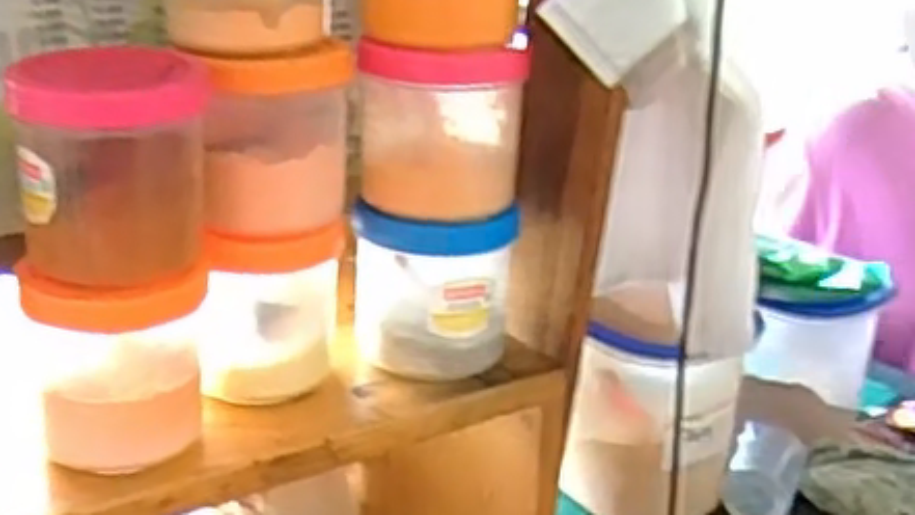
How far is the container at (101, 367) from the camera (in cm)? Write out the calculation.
Endpoints: (111, 290), (111, 475)
True span: about 8.9 cm
Span in the image = 475 - 290 = 185 px
Focal length: about 1200 px
Depth = focal length * true span / span in the image = 1200 * 8.9 / 185 = 57.7 cm
